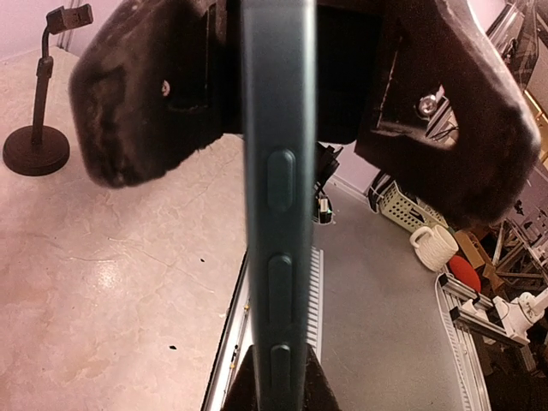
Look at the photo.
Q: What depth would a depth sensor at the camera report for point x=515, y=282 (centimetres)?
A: 256.3 cm
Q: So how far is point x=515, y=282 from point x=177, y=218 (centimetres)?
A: 365.5 cm
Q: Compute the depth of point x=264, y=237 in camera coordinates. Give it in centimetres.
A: 5.0 cm
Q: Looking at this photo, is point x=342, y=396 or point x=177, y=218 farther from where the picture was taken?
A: point x=177, y=218
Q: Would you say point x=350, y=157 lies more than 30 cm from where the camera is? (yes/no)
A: yes
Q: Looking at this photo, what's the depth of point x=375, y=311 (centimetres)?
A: 48.7 cm
